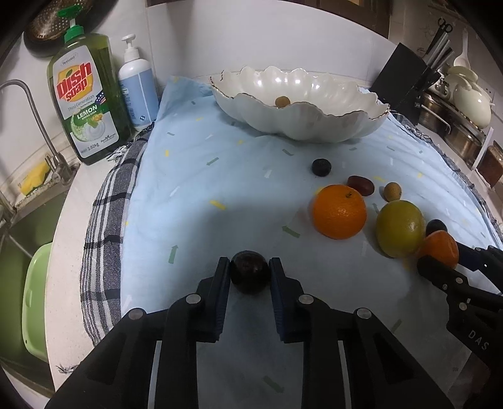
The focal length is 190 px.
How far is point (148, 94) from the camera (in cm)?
24.3
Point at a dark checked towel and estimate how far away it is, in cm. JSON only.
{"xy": [104, 221], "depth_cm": 15.8}
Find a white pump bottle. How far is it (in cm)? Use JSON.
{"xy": [137, 91], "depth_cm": 22.5}
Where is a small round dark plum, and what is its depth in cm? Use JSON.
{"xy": [250, 275], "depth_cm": 10.7}
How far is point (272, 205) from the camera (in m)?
0.168
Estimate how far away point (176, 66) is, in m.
0.271
